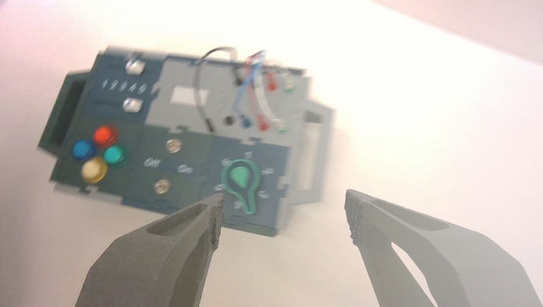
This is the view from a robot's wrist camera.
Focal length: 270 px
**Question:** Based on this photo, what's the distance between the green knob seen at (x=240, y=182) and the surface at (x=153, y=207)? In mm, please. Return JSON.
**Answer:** {"result_mm": 120}

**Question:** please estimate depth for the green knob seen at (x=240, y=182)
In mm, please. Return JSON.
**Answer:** {"result_mm": 313}

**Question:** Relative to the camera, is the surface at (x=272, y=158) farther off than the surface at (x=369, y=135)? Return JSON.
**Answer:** {"result": false}

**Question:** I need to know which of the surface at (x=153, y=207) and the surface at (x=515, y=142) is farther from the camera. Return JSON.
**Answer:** {"result": "surface at (x=515, y=142)"}

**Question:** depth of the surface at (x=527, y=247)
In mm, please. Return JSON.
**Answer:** {"result_mm": 363}

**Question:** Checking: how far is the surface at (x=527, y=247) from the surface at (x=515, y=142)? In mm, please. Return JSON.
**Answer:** {"result_mm": 149}

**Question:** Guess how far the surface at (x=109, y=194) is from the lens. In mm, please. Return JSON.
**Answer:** {"result_mm": 347}

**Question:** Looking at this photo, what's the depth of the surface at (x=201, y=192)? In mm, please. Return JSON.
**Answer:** {"result_mm": 336}

